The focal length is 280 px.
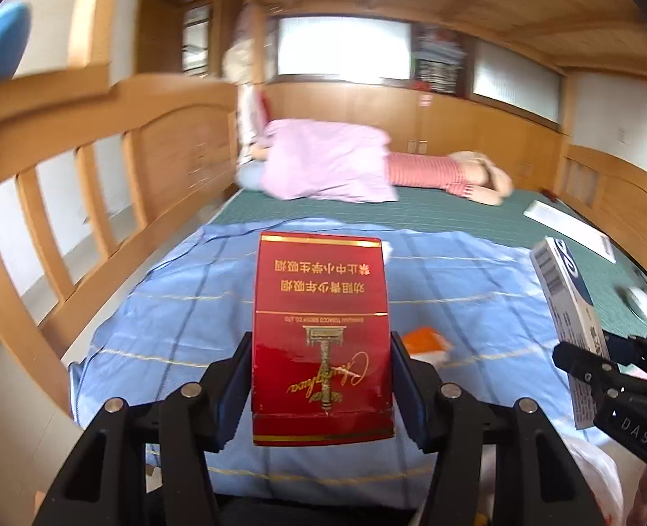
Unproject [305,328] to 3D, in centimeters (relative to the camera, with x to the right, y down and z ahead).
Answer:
(-0.7, 2.5, 10.2)

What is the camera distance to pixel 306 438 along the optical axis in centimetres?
8.6

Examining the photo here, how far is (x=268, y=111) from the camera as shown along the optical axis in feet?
4.201

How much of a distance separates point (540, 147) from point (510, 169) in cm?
31.4

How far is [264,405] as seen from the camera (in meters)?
0.089

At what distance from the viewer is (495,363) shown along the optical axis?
1.194 ft

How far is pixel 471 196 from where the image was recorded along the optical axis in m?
1.067

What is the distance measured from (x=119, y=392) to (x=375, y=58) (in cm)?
172.8

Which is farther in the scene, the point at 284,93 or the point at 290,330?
the point at 284,93

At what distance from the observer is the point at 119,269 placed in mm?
457

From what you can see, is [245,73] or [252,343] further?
[245,73]

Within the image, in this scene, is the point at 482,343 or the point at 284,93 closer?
the point at 482,343

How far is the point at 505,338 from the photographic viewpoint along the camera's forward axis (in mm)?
408

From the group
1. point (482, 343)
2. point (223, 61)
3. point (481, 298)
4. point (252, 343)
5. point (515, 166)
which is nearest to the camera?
point (252, 343)

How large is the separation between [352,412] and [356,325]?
0.113 feet

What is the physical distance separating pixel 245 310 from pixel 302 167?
2.132 ft

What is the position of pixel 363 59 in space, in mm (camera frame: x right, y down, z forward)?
(228, -1135, 1223)

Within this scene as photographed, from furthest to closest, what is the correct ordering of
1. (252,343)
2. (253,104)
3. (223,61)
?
(223,61), (253,104), (252,343)

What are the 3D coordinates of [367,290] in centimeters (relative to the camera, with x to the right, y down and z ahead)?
(1.8, 1.1, 11.1)

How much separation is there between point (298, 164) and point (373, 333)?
93.1 centimetres

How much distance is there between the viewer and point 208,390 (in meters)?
0.074

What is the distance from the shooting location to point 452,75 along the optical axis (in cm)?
126.9

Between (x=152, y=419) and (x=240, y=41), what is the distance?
5.745ft
